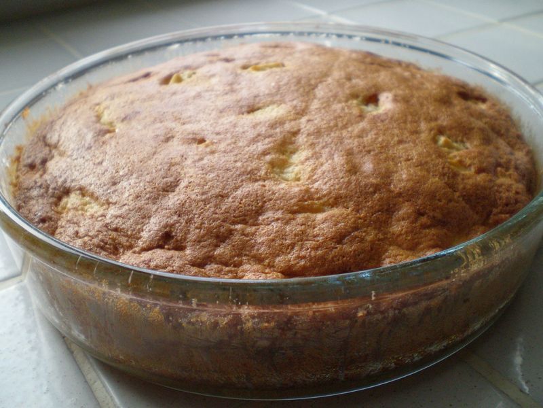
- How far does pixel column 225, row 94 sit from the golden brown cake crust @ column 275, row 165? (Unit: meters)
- 0.050 meters
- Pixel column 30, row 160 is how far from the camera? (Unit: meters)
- 0.407 meters
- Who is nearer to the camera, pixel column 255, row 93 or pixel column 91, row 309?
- Pixel column 91, row 309
